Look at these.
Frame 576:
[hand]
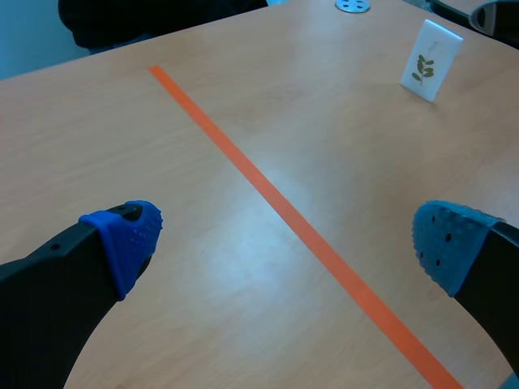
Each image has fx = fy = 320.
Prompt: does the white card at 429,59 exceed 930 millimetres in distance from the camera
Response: no

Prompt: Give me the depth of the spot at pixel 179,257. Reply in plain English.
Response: It's about 306 millimetres away.

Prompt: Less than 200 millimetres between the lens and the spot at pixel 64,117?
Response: no

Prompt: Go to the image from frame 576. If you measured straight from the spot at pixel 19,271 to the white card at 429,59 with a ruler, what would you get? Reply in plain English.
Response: About 514 millimetres apart.

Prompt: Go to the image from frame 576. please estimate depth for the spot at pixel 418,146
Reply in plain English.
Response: 399 millimetres or so.

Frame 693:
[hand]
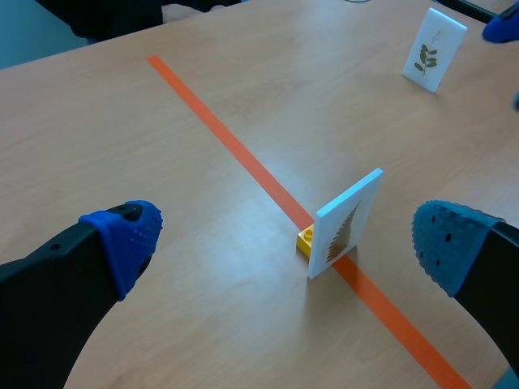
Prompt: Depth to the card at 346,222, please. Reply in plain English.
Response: Estimated at 259 millimetres.

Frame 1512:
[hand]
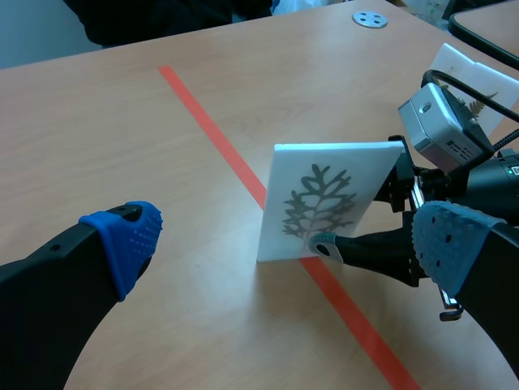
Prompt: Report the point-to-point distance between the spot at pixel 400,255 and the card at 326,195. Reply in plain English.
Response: Somewhere around 66 millimetres.

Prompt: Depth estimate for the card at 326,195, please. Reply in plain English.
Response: Depth: 234 millimetres.

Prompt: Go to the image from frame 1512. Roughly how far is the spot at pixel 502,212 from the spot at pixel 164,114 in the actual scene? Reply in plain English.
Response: It comes to 376 millimetres.

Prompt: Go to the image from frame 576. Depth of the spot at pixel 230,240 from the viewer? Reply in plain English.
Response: Roughly 318 millimetres.

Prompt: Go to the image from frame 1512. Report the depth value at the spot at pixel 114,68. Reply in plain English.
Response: Its depth is about 469 millimetres.

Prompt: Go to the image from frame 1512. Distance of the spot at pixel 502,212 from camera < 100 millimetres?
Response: no

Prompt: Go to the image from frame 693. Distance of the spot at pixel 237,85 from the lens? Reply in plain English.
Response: Approximately 444 millimetres.

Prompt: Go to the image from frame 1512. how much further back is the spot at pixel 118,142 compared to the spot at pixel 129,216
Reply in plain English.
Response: Close to 289 millimetres.

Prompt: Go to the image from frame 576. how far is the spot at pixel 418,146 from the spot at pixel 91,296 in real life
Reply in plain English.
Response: It's about 410 millimetres.

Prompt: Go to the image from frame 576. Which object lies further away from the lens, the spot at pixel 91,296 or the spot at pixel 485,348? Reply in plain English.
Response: The more distant is the spot at pixel 485,348.

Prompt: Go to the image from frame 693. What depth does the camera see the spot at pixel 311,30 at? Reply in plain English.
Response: The camera is 520 millimetres from the spot at pixel 311,30.

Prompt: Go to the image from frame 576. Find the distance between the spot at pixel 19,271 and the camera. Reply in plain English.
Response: Maybe 61 millimetres.

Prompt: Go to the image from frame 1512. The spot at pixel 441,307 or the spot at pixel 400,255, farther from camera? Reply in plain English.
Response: It would be the spot at pixel 441,307.

